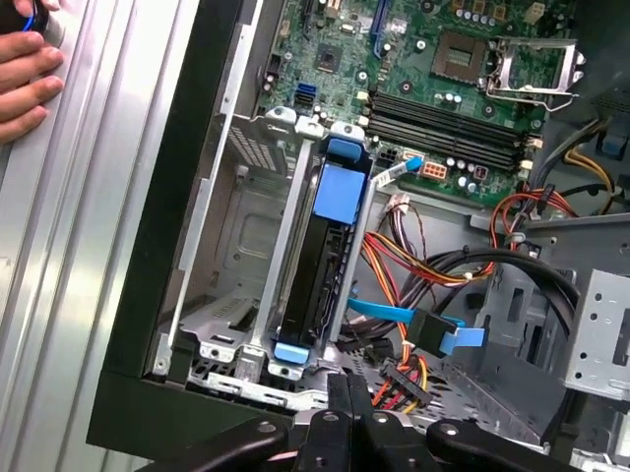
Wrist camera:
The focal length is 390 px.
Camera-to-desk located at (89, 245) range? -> 0.35 m.
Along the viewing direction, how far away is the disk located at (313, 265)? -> 0.20 m.
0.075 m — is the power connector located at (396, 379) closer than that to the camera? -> No.
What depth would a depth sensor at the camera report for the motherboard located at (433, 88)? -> 0.34 m.
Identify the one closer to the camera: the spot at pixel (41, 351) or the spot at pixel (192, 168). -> The spot at pixel (192, 168).
